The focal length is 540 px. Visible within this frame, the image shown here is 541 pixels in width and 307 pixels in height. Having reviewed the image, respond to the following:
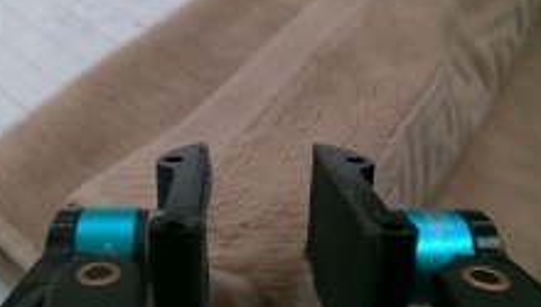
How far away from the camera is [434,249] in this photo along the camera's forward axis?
0.265 ft

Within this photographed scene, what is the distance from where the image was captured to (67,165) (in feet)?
0.64

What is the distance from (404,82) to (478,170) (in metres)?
0.05

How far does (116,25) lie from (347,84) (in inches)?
5.25

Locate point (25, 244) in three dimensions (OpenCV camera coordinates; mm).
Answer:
(-80, 30, 167)

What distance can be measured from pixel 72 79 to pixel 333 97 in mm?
121

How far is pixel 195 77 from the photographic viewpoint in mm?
240

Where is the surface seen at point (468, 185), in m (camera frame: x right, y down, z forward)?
(0.076, 0.013, 0.218)

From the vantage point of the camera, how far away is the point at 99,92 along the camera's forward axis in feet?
0.72

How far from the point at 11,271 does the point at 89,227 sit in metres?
0.11

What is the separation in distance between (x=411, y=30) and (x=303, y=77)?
0.05 meters

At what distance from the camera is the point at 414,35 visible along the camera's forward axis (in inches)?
8.46

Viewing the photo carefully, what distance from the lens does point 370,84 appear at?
0.648ft

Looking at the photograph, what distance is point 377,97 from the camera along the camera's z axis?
19.4cm

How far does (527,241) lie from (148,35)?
180 mm

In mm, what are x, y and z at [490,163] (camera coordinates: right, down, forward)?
(89, 4, 228)

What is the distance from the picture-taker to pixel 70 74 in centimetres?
23.9

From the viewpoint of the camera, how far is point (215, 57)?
25.0cm
